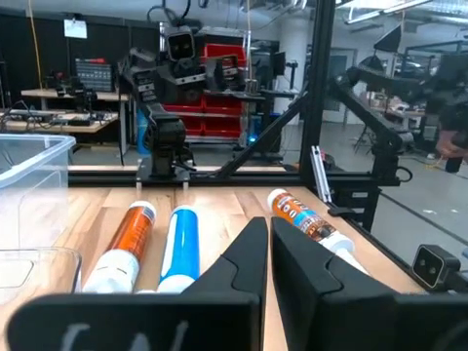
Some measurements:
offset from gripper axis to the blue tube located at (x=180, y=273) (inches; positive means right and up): [-3, -6]
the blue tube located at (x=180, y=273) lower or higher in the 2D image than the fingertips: lower
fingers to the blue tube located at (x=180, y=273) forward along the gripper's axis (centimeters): 19
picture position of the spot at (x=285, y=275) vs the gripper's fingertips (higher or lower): lower
